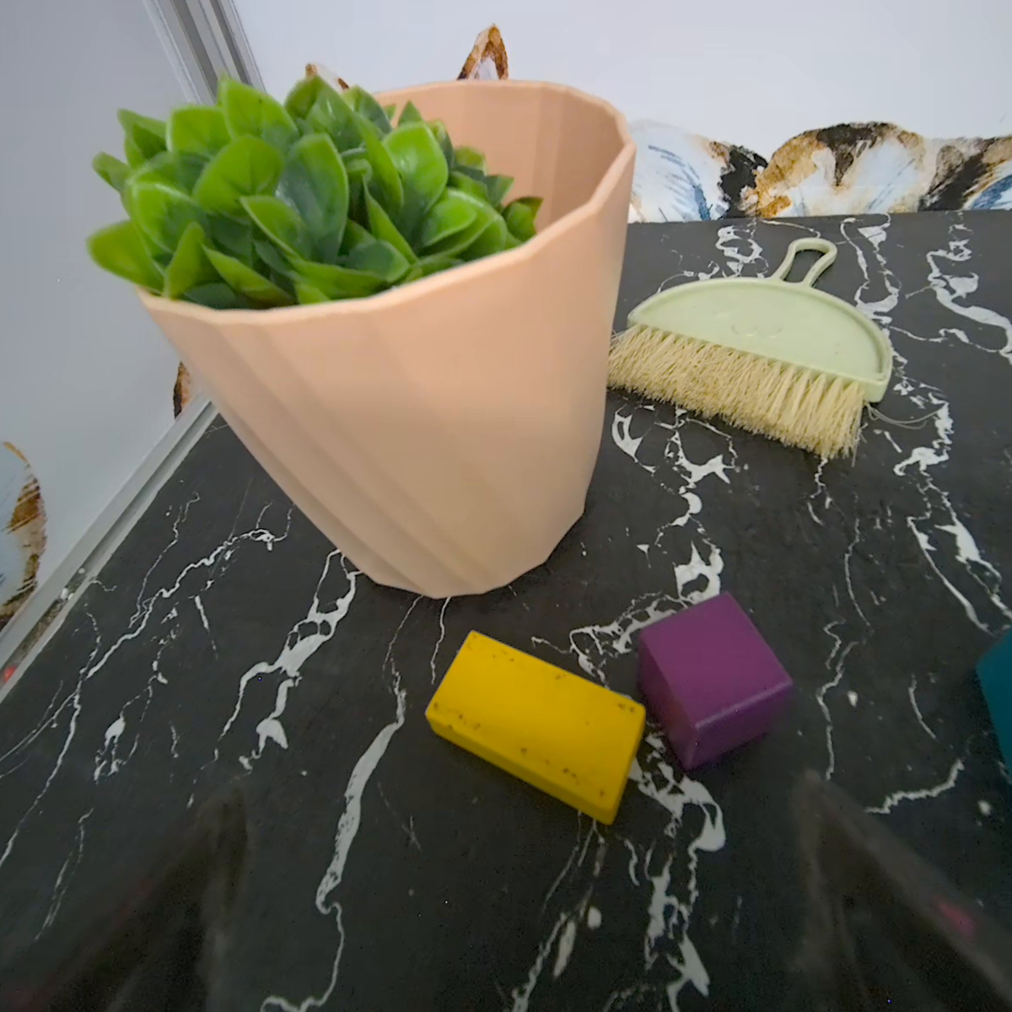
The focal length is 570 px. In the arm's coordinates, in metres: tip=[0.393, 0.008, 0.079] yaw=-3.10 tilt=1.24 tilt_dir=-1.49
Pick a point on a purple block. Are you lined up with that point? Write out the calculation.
Purple block: at (713, 680)
Going straight down, the gripper lands at: (554, 905)
Gap right in the image ≈ 0.045 m
Gap up in the image ≈ 0.040 m
Image right, in the arm's axes = (cos(yaw), sin(yaw)) = (cos(-3.10), sin(-3.10)) = (-0.999, -0.042)
Image up, in the arm's axes = (-sin(yaw), cos(yaw)) = (0.042, -0.999)
Move = gap right × image right + gap up × image up = 0.045 × (-0.999, -0.042) + 0.040 × (0.042, -0.999) = (-0.043, -0.042) m
Target = tip + move = (0.393, 0.008) + (-0.043, -0.042) = (0.350, -0.034) m
Length of the move = √((-0.043)² + (-0.042)²) = 0.060 m
Lined up (within 0.02 m)? 0.060 ≥ 0.02, so no
